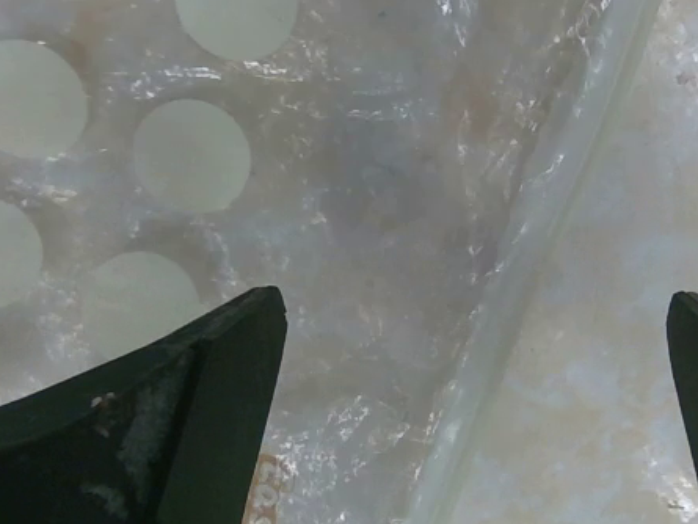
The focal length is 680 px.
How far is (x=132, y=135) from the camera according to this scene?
190 millimetres

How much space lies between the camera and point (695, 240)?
186mm

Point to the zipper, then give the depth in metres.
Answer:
(579, 145), 0.181 metres

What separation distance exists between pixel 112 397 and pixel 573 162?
135mm

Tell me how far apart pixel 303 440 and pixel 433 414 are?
0.04 m

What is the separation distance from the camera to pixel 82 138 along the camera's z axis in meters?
0.19

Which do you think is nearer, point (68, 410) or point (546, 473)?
point (68, 410)

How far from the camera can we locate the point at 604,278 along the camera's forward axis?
7.55 inches

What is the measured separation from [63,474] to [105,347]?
13.4 cm

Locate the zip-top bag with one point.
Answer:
(109,129)

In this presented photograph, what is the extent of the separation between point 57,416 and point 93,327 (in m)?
0.12

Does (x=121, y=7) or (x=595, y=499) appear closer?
(x=121, y=7)

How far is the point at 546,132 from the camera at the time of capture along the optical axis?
181 mm

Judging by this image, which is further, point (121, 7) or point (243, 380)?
point (121, 7)

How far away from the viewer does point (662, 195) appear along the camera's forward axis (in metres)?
0.18

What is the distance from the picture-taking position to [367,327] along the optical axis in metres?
0.20

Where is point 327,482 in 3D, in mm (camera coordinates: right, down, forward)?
(-6, 68, 218)

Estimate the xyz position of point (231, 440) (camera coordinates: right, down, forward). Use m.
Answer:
(-0.020, 0.032, 0.130)

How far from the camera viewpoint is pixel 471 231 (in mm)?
191
